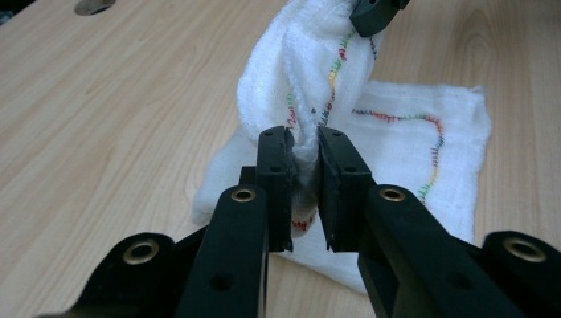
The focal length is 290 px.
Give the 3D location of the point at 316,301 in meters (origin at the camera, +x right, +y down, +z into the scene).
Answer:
(0.018, 0.072, 0.144)

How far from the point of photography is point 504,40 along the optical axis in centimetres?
23.4

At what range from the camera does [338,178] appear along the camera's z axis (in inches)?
3.12

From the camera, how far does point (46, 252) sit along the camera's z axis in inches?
6.76

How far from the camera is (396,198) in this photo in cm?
7.4

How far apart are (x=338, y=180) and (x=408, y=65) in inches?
7.51

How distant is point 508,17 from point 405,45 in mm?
98

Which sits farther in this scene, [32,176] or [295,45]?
[32,176]

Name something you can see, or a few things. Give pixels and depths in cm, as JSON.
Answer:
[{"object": "cloth", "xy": [344, 86], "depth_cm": 12.7}]

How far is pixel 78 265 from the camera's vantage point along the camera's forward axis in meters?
0.166

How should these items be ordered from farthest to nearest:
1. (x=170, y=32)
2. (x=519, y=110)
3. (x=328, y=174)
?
(x=170, y=32) → (x=519, y=110) → (x=328, y=174)

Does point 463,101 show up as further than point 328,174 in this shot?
Yes

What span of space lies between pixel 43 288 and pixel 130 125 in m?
0.117

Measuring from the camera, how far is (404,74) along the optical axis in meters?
0.223

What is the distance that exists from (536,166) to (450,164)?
52mm

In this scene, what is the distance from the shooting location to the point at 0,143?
22.4 cm

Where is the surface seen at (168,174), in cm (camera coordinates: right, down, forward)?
(-7.6, 1.0, 19.4)

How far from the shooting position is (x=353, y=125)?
0.201 m
